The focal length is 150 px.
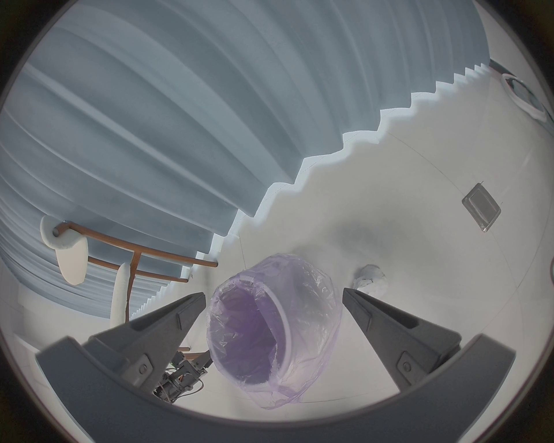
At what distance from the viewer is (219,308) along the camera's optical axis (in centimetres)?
29.5

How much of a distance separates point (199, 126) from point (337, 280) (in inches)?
24.11

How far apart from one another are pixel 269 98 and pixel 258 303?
20.73 inches

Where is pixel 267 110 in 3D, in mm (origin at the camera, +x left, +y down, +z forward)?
(27, -342, 395)

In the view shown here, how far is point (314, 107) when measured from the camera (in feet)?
1.223

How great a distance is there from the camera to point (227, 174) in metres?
0.502

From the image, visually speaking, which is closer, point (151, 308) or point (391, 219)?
point (391, 219)

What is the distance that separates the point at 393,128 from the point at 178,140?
2.440 ft

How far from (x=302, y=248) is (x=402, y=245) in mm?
306

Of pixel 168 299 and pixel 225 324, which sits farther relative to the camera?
pixel 168 299

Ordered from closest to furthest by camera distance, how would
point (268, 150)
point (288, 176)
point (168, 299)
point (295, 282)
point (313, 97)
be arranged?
point (295, 282) < point (313, 97) < point (268, 150) < point (288, 176) < point (168, 299)

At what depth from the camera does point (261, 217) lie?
0.648 m

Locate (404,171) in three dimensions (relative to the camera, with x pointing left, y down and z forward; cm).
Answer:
(-41.2, -16.2, 37.4)

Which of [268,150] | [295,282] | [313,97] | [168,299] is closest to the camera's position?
[295,282]

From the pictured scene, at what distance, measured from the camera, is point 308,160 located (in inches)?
23.98

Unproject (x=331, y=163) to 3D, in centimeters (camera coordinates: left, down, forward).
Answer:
(-21.5, -22.4, 53.8)

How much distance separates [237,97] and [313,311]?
0.515 m

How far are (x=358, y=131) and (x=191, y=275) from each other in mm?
1170

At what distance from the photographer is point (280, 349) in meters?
0.187

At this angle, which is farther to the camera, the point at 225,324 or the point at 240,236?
the point at 240,236

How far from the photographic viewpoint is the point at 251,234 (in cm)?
64.3

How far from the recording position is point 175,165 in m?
0.366

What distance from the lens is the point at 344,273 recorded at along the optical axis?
392 millimetres
